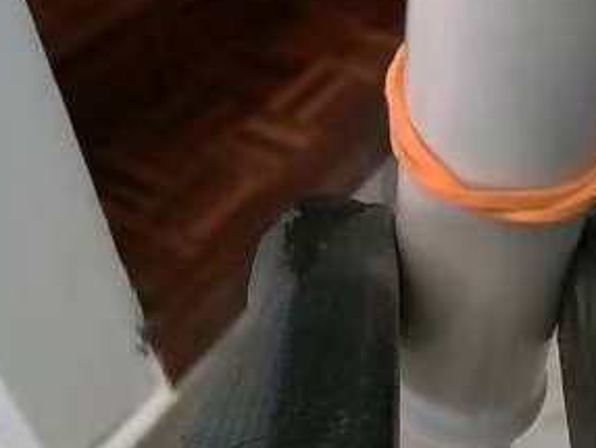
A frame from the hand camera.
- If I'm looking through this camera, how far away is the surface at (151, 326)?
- 86.3 centimetres.
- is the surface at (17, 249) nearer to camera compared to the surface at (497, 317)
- No.
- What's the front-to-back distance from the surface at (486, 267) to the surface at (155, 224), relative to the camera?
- 87.8 centimetres.
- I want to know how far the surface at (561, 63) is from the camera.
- 6.3 centimetres.
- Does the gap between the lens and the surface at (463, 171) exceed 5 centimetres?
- Yes.
